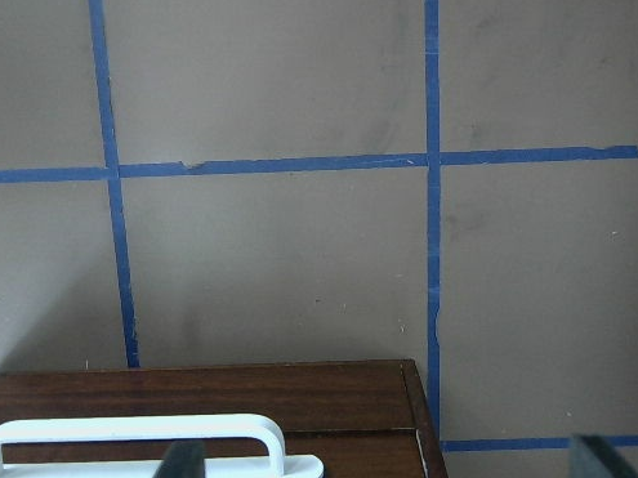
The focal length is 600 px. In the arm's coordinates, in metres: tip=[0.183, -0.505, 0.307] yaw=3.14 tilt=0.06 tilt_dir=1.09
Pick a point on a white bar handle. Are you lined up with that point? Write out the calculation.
White bar handle: pixel (183, 425)
Spot straight below the gripper: (366, 250)
Gap right in the picture ~ -0.104 m
Gap up in the picture ~ -0.070 m
Picture right, in the arm's axes = (cos(yaw), sin(yaw)) = (cos(3.14), sin(3.14)) = (-1.000, 0.002)
Picture up, in the arm's axes = (-sin(yaw), cos(yaw)) = (-0.002, -1.000)
Move = gap right * picture right + gap up * picture up = -0.104 * (-1.000, 0.002) + (-0.070) * (-0.002, -1.000) = (0.104, 0.070) m
Target = tip + move = (0.183, -0.505) + (0.104, 0.070) = (0.287, -0.435) m
Length of the move = sqrt(0.104**2 + 0.070**2) = 0.125 m
Lined up (within 0.02 m)? 0.125 >= 0.02, so no
